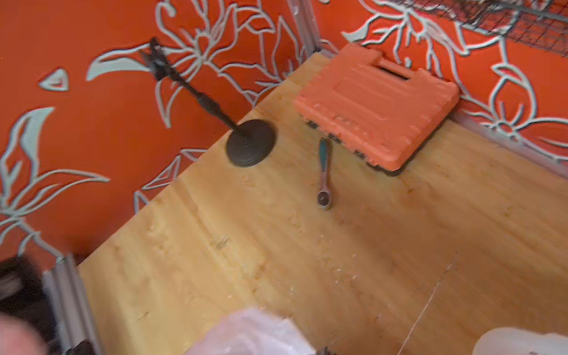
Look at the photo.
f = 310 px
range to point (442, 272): 422mm
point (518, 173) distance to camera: 451mm
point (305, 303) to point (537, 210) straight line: 371mm
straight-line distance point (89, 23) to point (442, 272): 673mm
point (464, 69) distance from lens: 500mm
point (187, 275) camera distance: 594mm
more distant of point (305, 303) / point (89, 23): point (89, 23)
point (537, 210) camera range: 413mm
